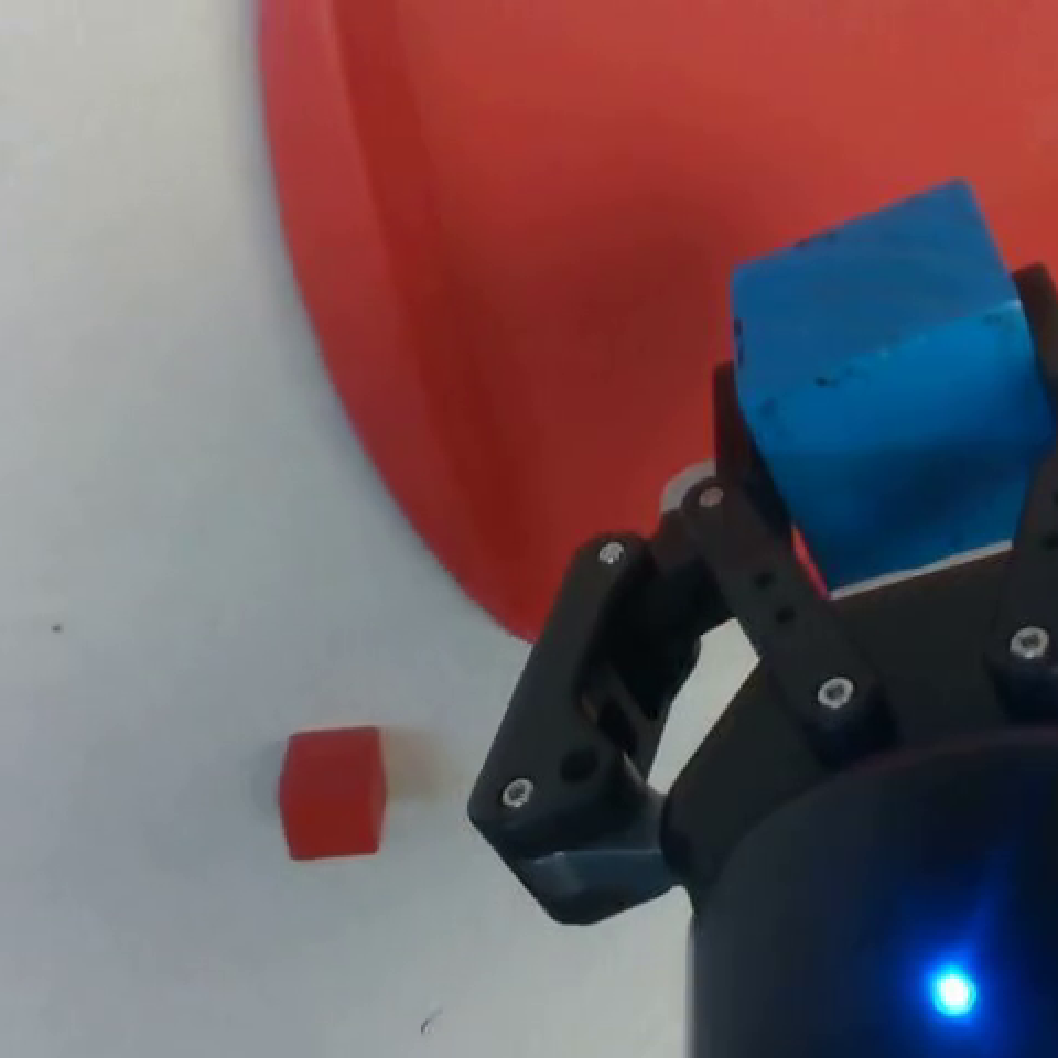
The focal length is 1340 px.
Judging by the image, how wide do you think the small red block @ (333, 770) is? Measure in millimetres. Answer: approx. 33 mm
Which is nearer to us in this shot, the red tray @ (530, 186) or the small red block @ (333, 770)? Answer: the red tray
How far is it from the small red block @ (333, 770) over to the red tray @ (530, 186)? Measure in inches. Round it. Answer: approx. 8 in
